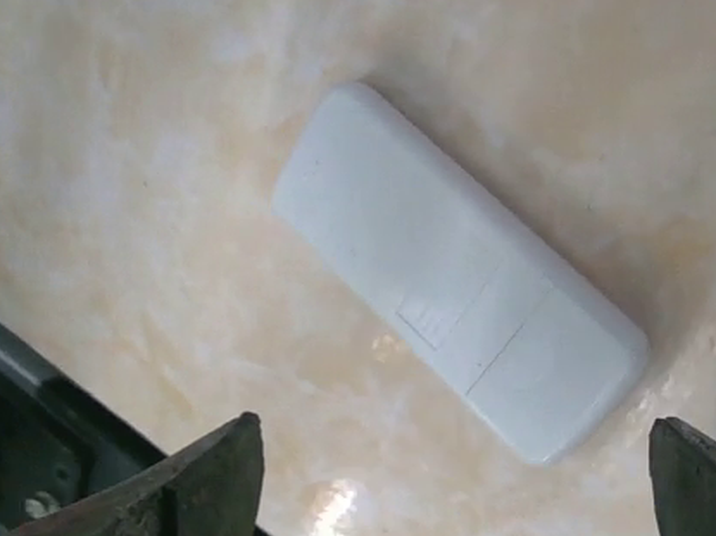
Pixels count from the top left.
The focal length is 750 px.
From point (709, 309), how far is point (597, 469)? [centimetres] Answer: 6.2 centimetres.
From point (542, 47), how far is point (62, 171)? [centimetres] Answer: 22.7 centimetres.
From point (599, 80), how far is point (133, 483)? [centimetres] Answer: 16.7 centimetres.
